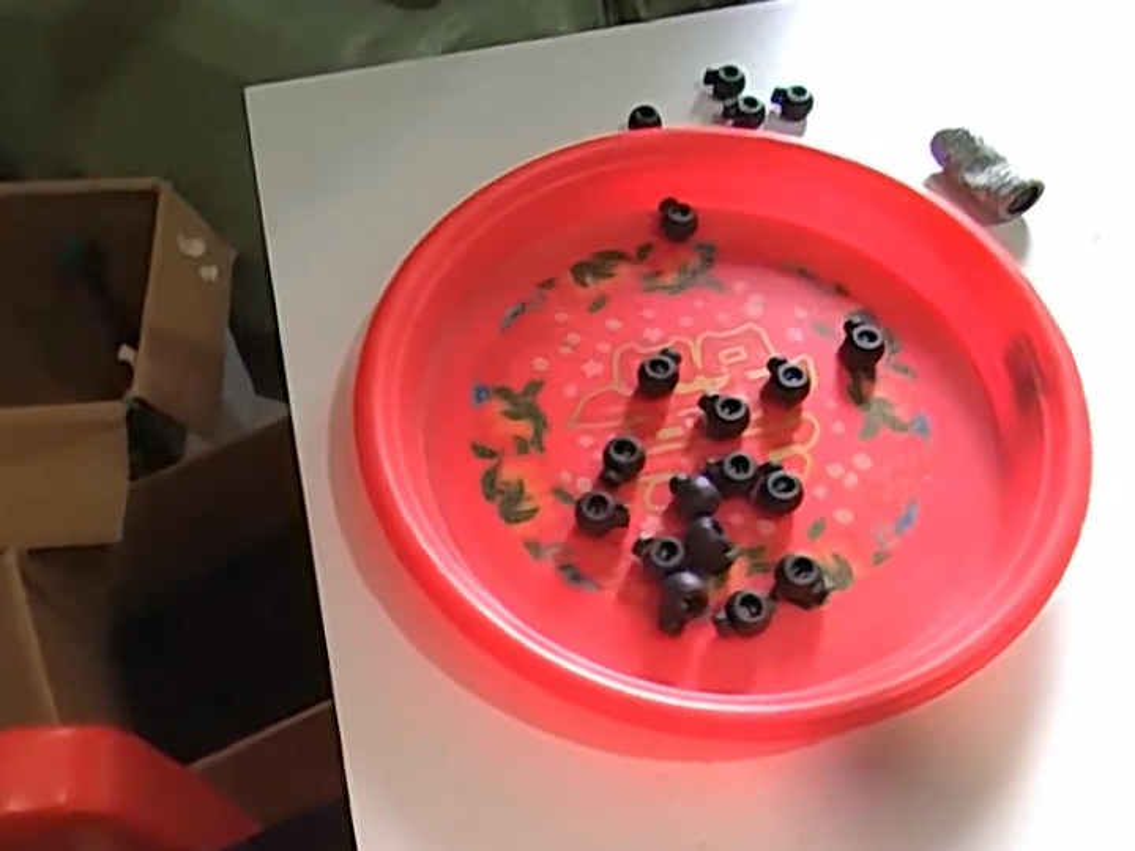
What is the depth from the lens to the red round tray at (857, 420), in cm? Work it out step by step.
Opposite edges: (353, 443), (1089, 443)
Physical size parallel to the image plane: about 27.0 cm
Apparent size = 1089 - 353 = 736 px
Focal length: about 1080 px
Distance from the camera = focal length * physical size / apparent size = 1080 * 27.0 / 736 = 39.6 cm
